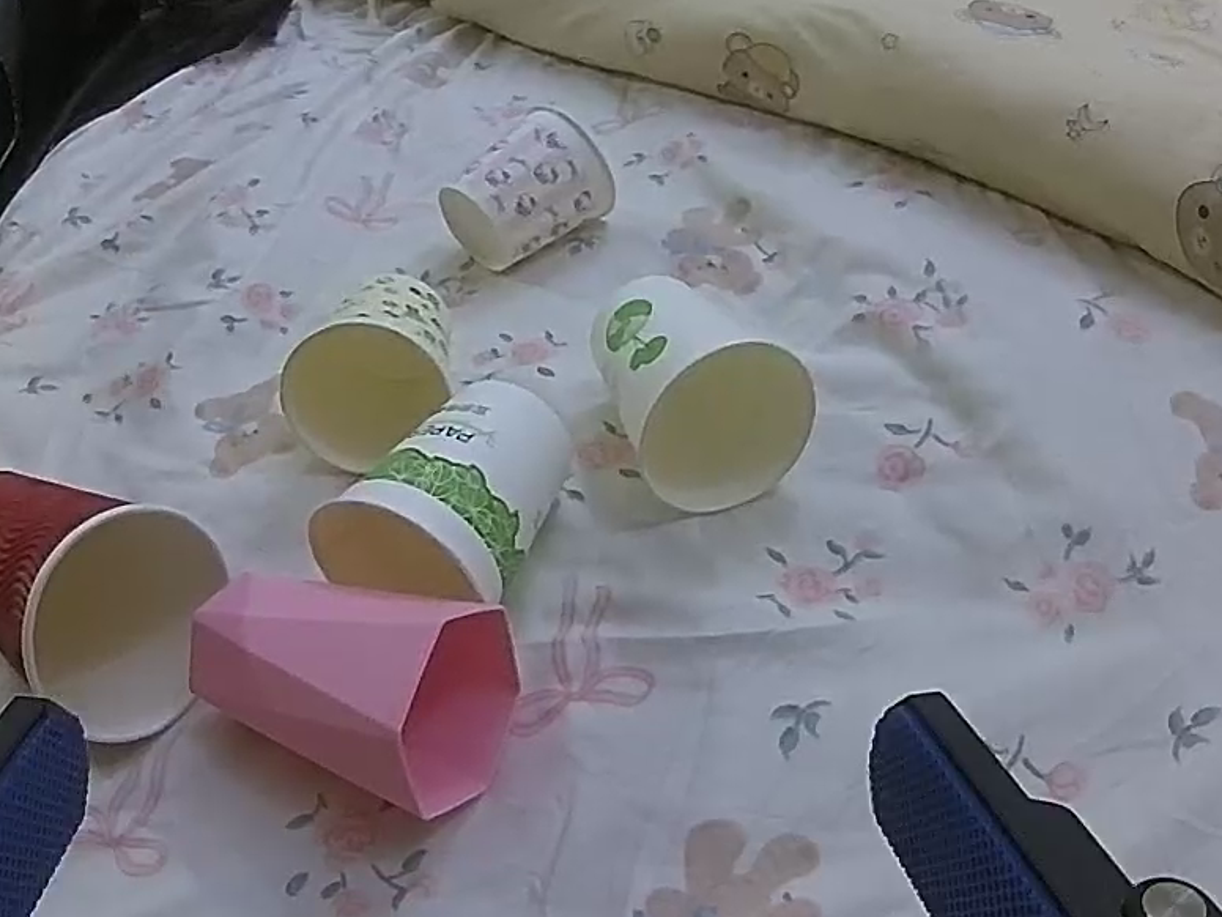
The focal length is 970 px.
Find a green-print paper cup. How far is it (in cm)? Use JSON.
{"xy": [459, 501], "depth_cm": 30.7}
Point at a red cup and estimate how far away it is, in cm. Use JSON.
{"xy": [84, 588], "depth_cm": 31.7}
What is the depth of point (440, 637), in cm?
26.7
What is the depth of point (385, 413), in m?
0.388
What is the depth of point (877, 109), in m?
0.464
